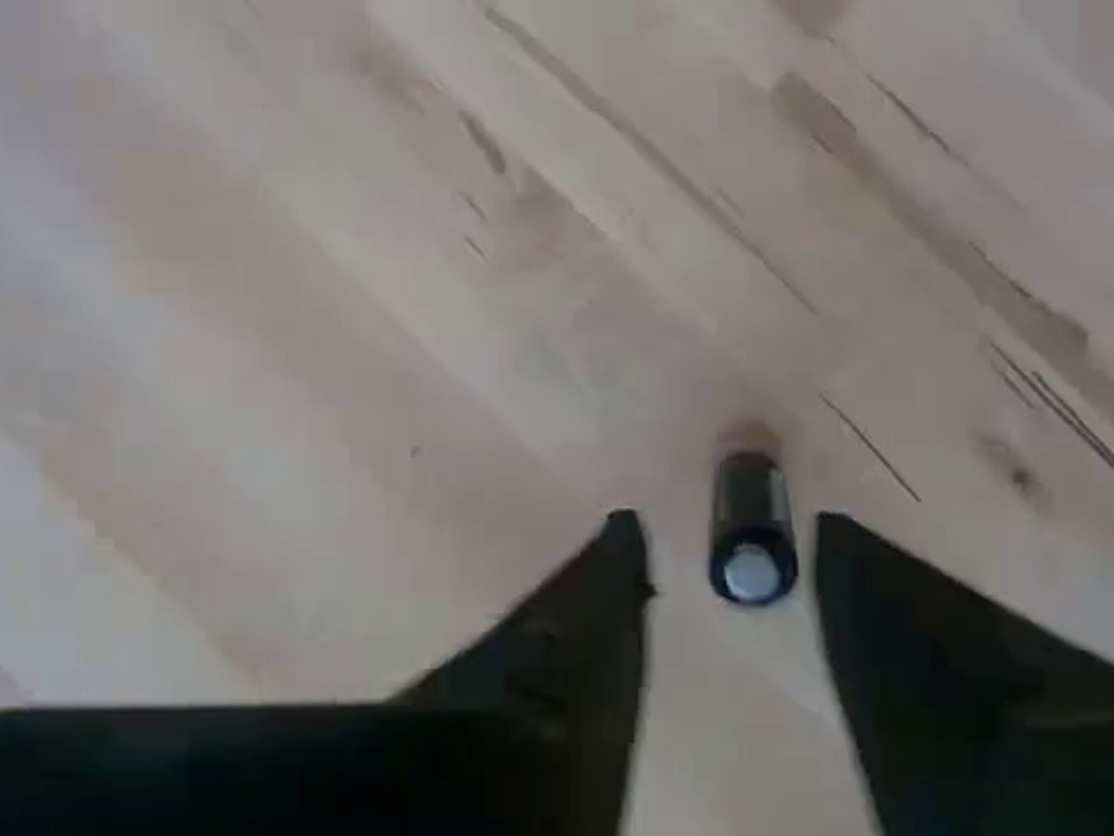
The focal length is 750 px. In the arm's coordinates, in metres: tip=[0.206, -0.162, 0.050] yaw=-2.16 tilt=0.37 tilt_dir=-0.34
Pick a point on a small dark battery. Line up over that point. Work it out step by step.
Small dark battery: pixel (755, 567)
Where the gripper would land: (737, 544)
Offset right in the picture ≈ 0.002 m
Offset up in the picture ≈ 0.000 m
Picture right, in the arm's axes = (cos(yaw), sin(yaw)) = (cos(-2.16), sin(-2.16)) = (-0.556, -0.831)
Picture up, in the arm's axes = (-sin(yaw), cos(yaw)) = (0.831, -0.556)
Move = offset right × picture right + offset up × picture up = 0.002 × (-0.556, -0.831) + 0.000 × (0.831, -0.556) = (-0.001, -0.002) m
Target = tip + move = (0.206, -0.162) + (-0.001, -0.002) = (0.205, -0.164) m
Distance to move = √((-0.001)² + (-0.002)²) = 0.002 m
Lined up already (within 0.02 m)? 0.002 < 0.02, so yes
